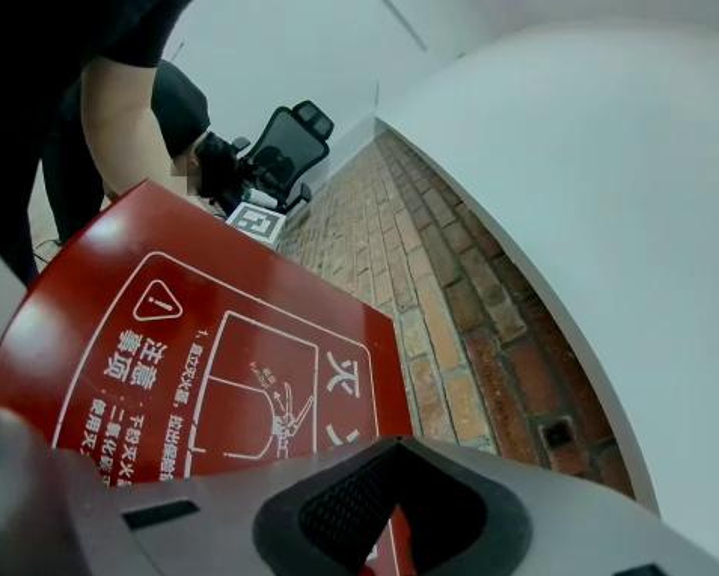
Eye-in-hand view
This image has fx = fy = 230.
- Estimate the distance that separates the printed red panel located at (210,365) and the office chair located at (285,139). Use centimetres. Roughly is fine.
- Just about 203 cm.
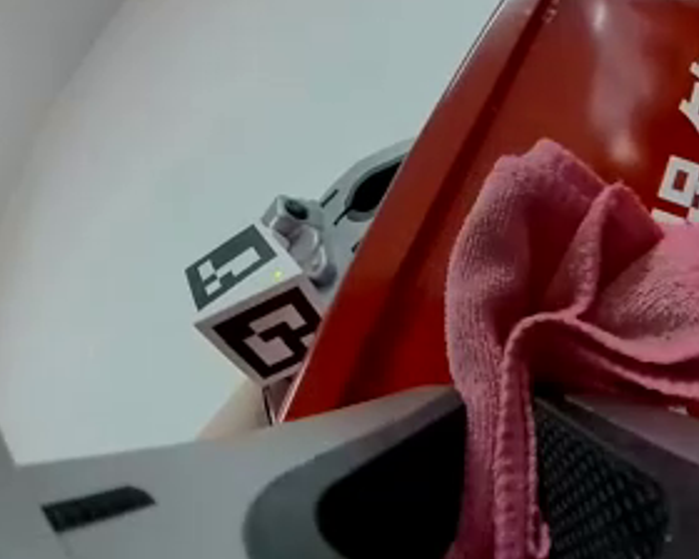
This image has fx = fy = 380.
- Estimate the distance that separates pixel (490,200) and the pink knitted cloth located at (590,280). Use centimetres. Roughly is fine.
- Just about 4 cm.
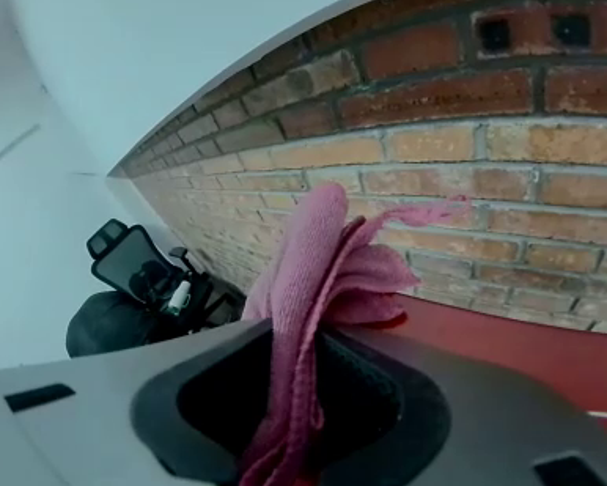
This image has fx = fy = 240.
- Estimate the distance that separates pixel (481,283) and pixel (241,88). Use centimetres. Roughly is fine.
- Just about 56 cm.
